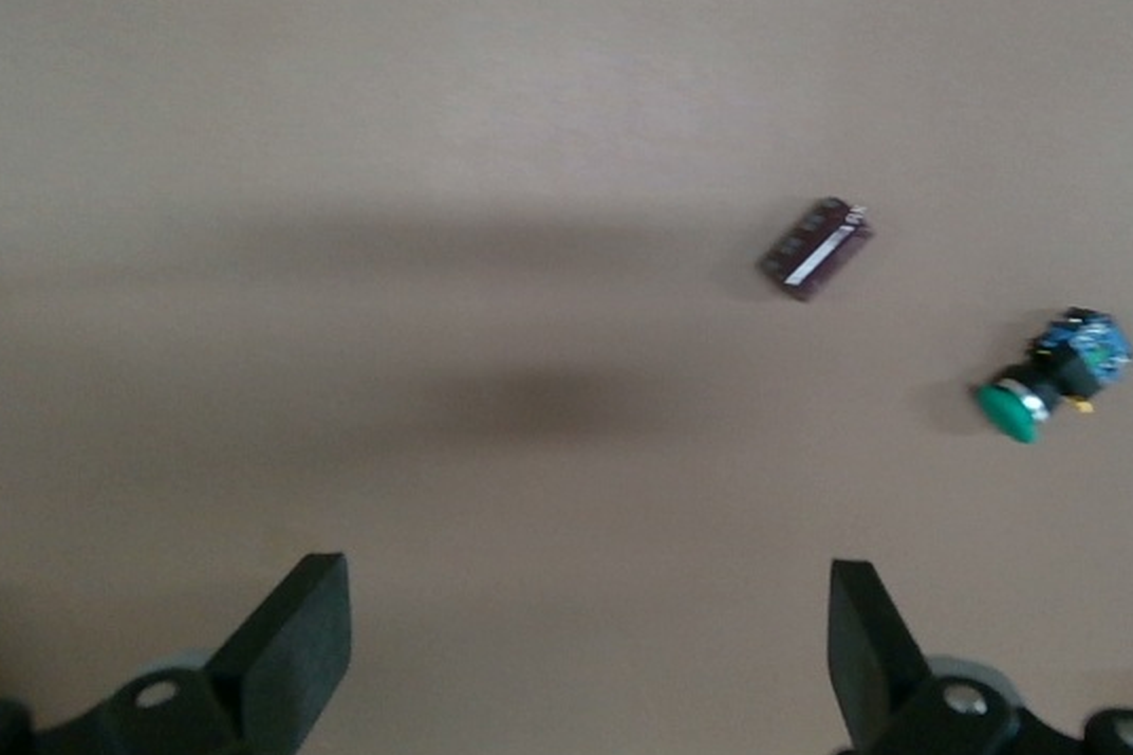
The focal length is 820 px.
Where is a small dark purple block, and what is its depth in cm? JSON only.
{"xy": [836, 231], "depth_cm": 41.5}
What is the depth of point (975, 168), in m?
0.44
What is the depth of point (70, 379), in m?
0.41
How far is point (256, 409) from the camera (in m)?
0.42
